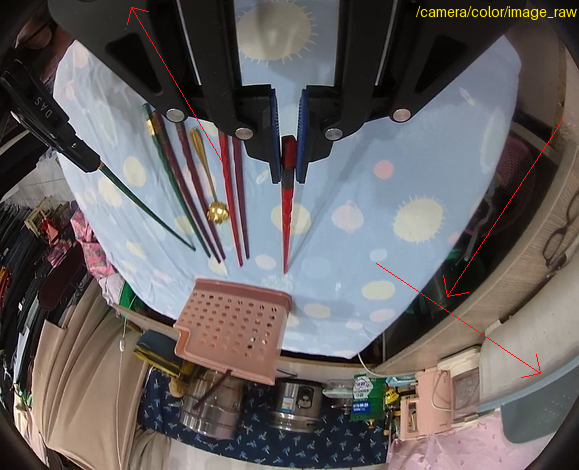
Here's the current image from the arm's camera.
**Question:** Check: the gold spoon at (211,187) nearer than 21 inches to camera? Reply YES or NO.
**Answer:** YES

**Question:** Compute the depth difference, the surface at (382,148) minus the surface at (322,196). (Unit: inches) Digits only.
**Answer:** -1.8

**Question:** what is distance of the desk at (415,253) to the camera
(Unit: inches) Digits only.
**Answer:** 9.8

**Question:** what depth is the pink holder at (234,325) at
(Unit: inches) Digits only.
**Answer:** 12.4

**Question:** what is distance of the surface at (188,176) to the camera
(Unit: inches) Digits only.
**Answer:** 9.2

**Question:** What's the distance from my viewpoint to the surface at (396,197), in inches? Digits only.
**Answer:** 8.1

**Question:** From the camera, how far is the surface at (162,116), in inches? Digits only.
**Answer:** 7.2

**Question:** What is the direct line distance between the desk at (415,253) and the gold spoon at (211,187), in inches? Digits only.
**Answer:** 10.3

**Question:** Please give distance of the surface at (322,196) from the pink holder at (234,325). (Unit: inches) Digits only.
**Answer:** 9.1

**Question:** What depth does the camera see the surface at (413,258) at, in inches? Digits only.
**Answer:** 10.1

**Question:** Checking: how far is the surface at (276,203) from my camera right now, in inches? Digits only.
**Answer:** 9.4

